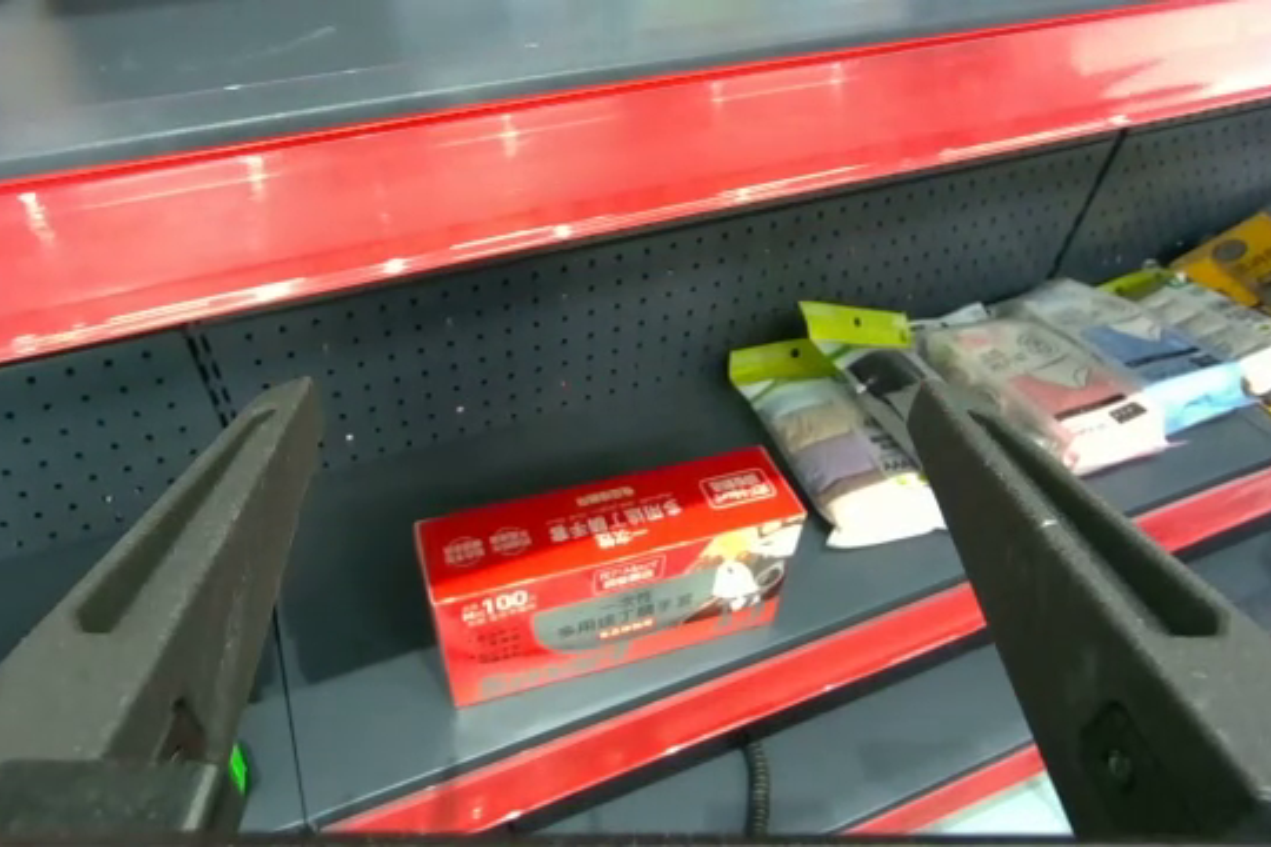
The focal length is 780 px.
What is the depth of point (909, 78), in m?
0.24
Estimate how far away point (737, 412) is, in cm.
73.7
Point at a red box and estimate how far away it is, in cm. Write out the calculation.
Location: (617, 568)
Edges: (437, 614), (798, 534)
Size in the image = √((798 - 437)² + (614 - 534)²) = 370 px
Actual size ≈ 22.9 cm
Depth = focal length · actual size / size in the image = 780 · 22.9 / 370 = 48.3 cm
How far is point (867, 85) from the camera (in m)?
0.24
